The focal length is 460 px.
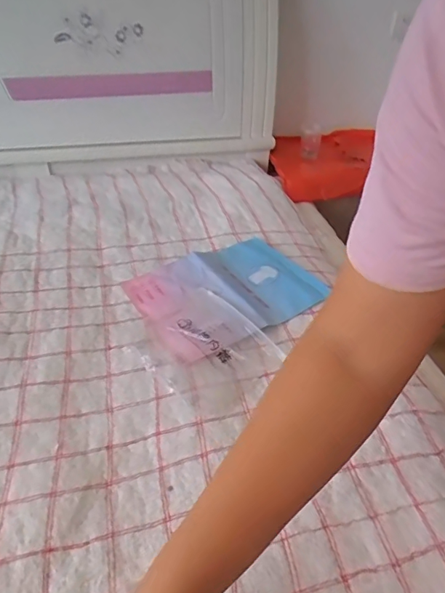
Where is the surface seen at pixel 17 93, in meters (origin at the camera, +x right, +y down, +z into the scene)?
(-0.480, -0.476, 1.067)

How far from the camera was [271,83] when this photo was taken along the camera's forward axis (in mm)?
1344

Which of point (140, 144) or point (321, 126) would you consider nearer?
point (140, 144)

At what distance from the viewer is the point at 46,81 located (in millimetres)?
1092

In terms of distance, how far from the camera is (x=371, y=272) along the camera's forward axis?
11.05 inches

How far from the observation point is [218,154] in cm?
138.8

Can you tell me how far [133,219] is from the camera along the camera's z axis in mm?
1116

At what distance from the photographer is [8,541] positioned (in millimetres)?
521

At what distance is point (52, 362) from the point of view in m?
0.740

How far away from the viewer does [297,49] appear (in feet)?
4.431

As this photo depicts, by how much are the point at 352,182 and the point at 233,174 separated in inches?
13.72

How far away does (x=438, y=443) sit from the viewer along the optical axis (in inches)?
24.98

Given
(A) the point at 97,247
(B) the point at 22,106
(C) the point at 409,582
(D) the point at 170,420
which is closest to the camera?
(C) the point at 409,582

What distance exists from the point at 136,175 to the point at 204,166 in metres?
0.213

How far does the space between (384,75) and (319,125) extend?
0.304 meters

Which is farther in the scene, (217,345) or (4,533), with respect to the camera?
(217,345)

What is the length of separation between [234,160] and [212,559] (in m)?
1.294

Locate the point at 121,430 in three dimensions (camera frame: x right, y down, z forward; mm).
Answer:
(-145, 193, 656)

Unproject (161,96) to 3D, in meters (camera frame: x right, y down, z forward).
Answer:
(-0.166, -0.548, 1.246)

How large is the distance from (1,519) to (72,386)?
214mm

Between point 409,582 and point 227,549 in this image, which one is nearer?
point 227,549

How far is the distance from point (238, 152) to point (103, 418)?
3.291ft

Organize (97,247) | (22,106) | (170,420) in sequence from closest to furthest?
(170,420), (97,247), (22,106)
